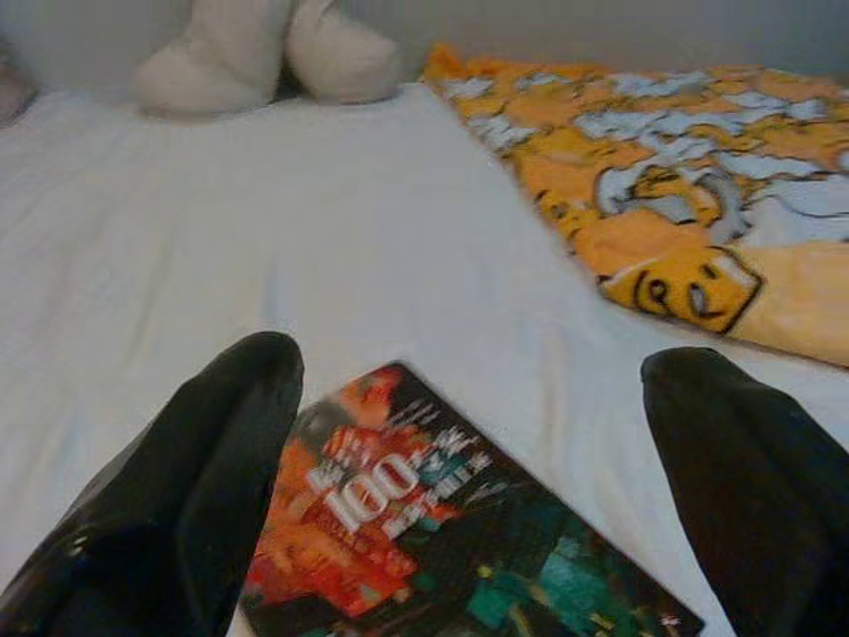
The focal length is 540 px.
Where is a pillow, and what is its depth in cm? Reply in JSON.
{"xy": [342, 60], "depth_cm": 89.6}
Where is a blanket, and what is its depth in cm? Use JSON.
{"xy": [694, 186], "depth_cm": 57.6}
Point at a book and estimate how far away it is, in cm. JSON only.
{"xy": [407, 530], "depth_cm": 24.4}
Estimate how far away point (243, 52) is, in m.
0.89
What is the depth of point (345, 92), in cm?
91.8
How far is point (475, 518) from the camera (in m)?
0.25
